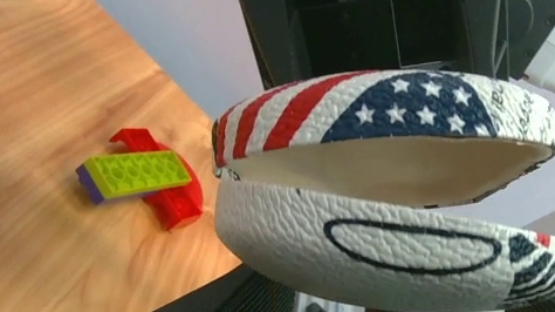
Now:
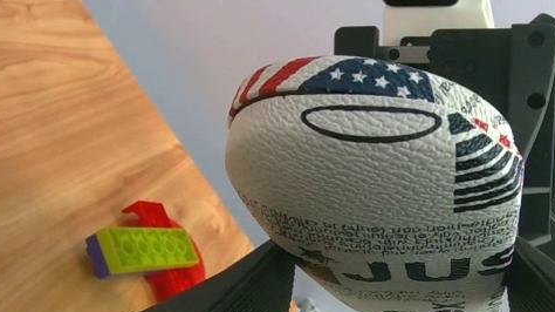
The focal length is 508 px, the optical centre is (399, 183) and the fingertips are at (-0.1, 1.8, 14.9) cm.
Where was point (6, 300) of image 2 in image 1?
[11, 231]
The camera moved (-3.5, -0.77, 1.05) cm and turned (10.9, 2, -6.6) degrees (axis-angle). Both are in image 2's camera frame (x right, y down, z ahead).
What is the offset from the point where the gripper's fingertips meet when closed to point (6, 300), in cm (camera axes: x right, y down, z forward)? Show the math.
Match in image 1: (11, 231)
Lens distortion: small
Corrected for the turn = (11, 231) rotated by (-10.9, -2, 6.6) degrees = (-39, 285)
Parallax in x = -39 − 6 = -45 px
Pixels from centre = -39 − 399 = -438 px
Depth = (focal length × move right − pixels from centre × move ahead) ÷ parallax = (508 × (-3.5) − (-438) × 1.05) ÷ (-45) = (-1778 − (-459.9)) ÷ (-45) = -1318.1 ÷ (-45) = 29.3 cm
Right of the camera ≈ -23.1 cm
Down from the camera ≈ 6.9 cm
From the fingertips = (right, down, depth) − fingertips = (-23.1, 6.9, 29.3) − (-0.1, 1.8, 14.9) = (-23.0, 5.1, 14.4) cm
Between the fingers? no
